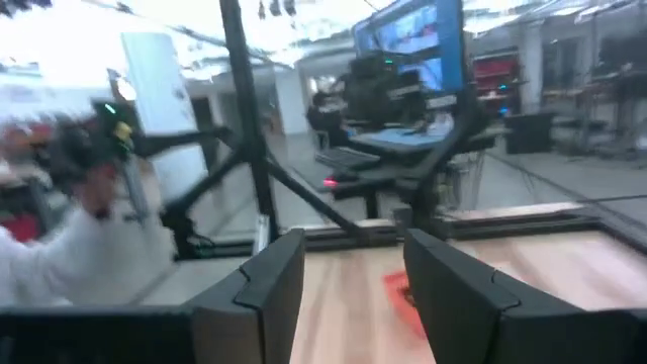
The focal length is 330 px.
**how much farther is the spot at pixel (626, 97) compared to the spot at pixel (212, 325)
(Unit: cm) Roughly is fine. Say it as you would aloud.**
three hundred sixty-three centimetres

**Depth-wise, the spot at pixel (276, 204) or the spot at pixel (615, 84): which comes first?**
the spot at pixel (276, 204)

**Determine the distance from the spot at pixel (626, 97) to the spot at pixel (466, 67). (Unit: cm) Roughly is fine. Say it as you would aloud.**
four hundred two centimetres

**Camera distance of the spot at pixel (466, 67)? (Unit: cm) Roughly is fine. Say it as you would aloud.**
one hundred two centimetres

**Am I right that the spot at pixel (331, 35) is closer to the camera than the spot at pixel (363, 64), or not? Answer yes or no.**
no

**Measure the straight-line distance from the spot at pixel (276, 204) to the spot at pixel (363, 64). (Unit: cm) Roughly is fine. Say it as you would aloud.**
thirty-nine centimetres

